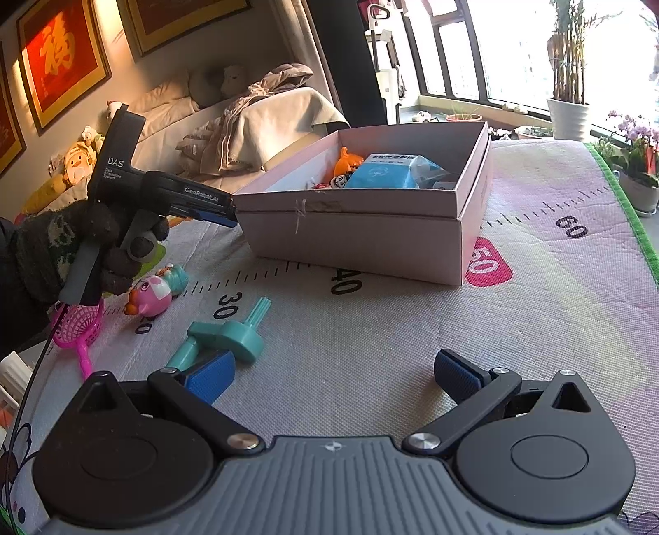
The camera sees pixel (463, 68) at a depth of 2468 mm.
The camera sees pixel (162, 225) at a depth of 247 mm.
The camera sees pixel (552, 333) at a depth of 140 mm.
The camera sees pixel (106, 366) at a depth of 224 mm.
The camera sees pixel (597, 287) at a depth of 147 mm.
